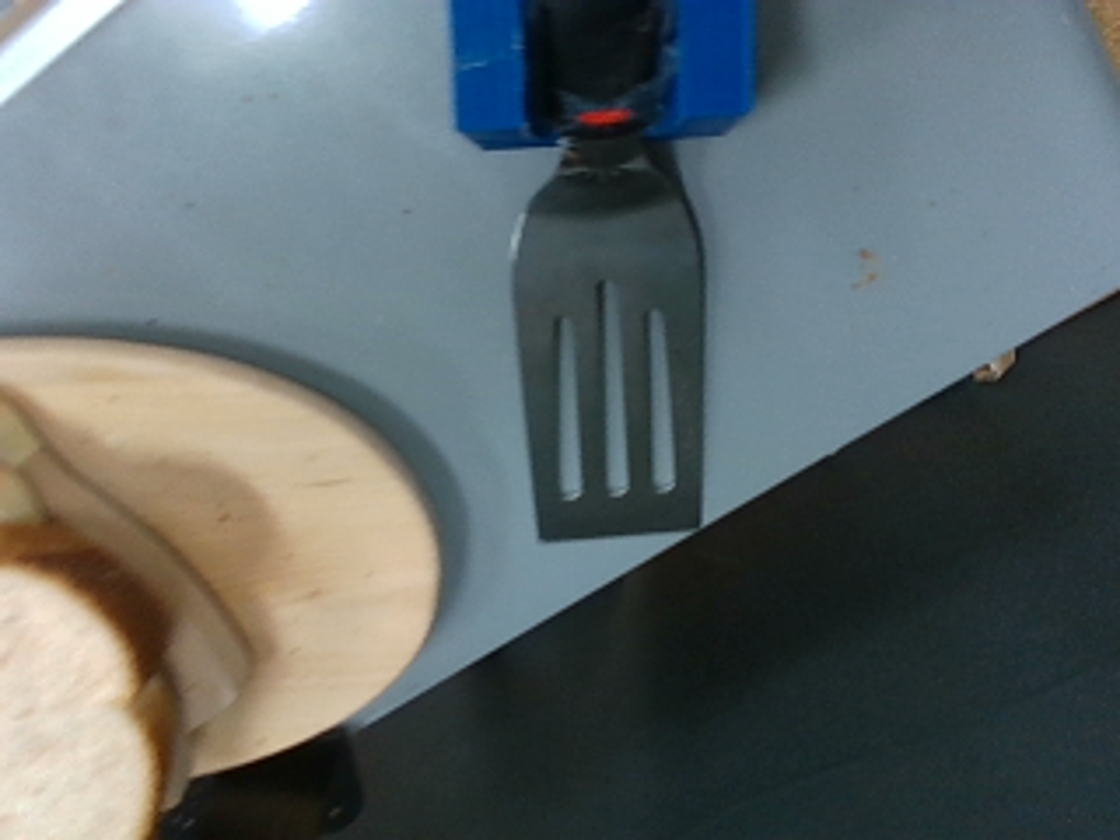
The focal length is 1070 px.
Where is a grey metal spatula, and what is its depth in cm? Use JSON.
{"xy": [607, 260], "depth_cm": 23.4}
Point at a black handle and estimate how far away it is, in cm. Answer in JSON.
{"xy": [593, 47], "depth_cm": 17.7}
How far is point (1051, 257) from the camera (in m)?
0.24
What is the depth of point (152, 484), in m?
0.24
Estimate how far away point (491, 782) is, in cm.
48.2
